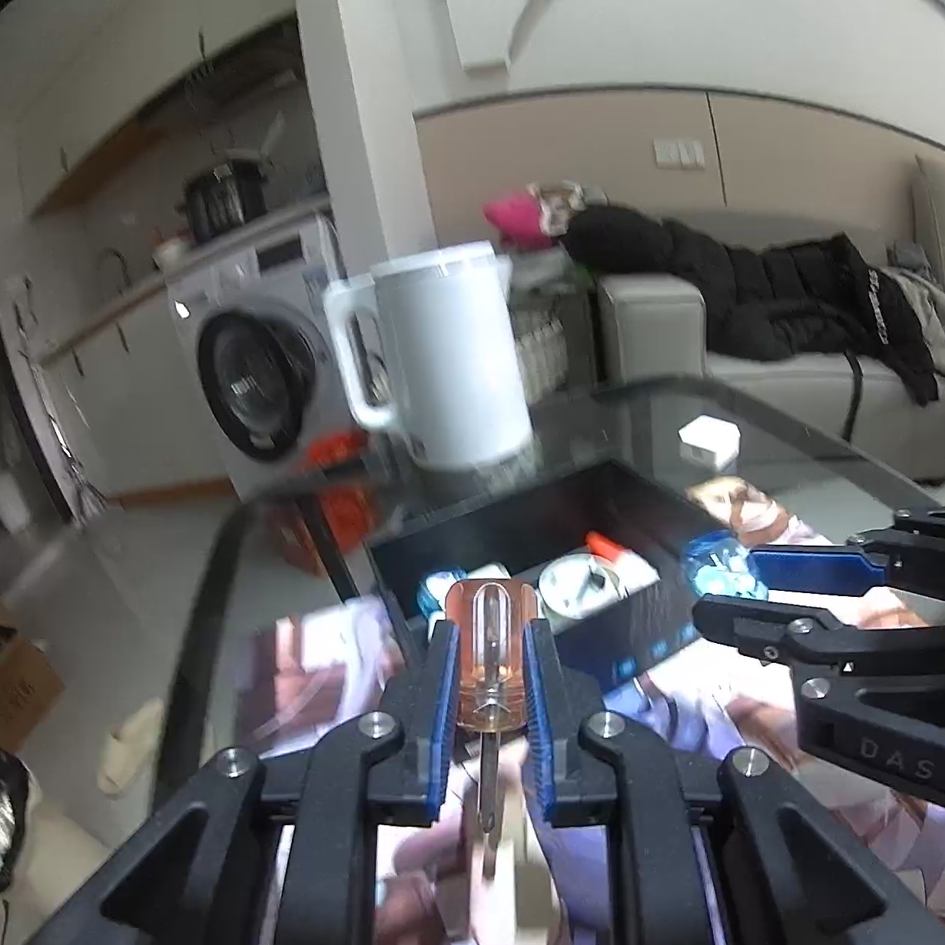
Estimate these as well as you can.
Operator: If the black coat is ranked as less distant from the camera than the white electric kettle, is that ranking wrong or correct?
Robot: wrong
Operator: What sign is the black coat's horizontal offset from centre if leftward counts as positive, negative or positive?
Robot: negative
Operator: Drawing a vertical line through the black coat, how many of the white electric kettle and the black coat lie strictly to its left in the picture: one or none?
Robot: one
Operator: A laser rangefinder at the camera fires one pulse that strikes both the white electric kettle and the black coat. Does the reflection off the white electric kettle come back later?
Robot: no
